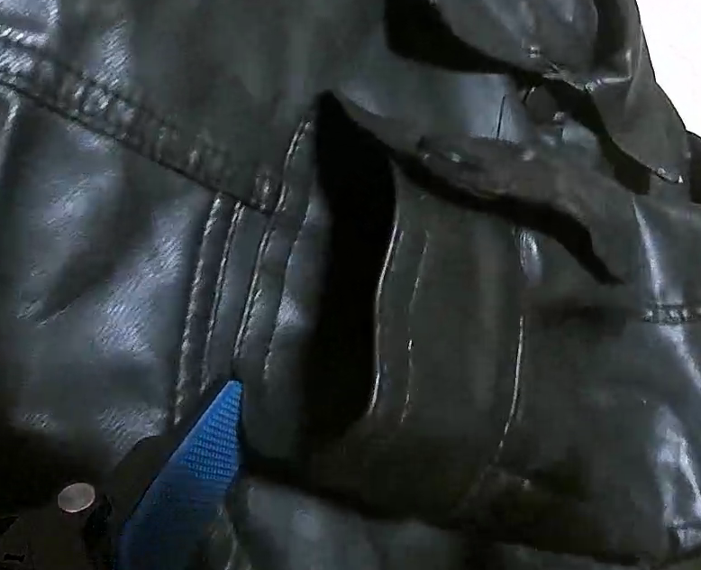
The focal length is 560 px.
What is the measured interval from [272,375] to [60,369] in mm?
47

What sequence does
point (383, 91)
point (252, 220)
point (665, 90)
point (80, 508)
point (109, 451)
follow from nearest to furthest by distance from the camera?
point (80, 508)
point (109, 451)
point (252, 220)
point (383, 91)
point (665, 90)

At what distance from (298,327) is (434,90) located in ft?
0.303

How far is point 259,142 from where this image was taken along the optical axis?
0.128 metres

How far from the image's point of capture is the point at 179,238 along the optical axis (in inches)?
4.43

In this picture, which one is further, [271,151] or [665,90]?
[665,90]

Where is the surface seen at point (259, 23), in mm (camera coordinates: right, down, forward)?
(-26, -65, 130)

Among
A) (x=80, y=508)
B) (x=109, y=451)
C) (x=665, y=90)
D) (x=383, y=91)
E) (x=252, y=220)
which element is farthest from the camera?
(x=665, y=90)

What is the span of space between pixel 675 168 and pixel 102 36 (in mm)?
295

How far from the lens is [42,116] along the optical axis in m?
0.092

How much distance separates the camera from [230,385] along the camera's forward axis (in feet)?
0.356

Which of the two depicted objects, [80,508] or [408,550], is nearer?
[80,508]

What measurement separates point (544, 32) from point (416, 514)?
195 mm

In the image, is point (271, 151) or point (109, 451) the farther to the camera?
point (271, 151)

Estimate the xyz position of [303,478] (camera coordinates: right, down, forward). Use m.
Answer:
(-0.012, 0.043, 0.121)

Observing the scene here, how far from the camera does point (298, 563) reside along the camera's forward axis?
4.46 inches

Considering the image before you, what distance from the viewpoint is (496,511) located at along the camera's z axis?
127 mm

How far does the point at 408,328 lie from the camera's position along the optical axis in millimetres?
113

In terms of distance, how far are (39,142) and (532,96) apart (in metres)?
0.177

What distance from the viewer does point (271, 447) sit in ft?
0.385

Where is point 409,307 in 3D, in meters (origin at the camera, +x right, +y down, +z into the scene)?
(0.012, 0.005, 0.114)

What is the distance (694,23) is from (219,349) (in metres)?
0.606

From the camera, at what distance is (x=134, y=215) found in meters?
0.106
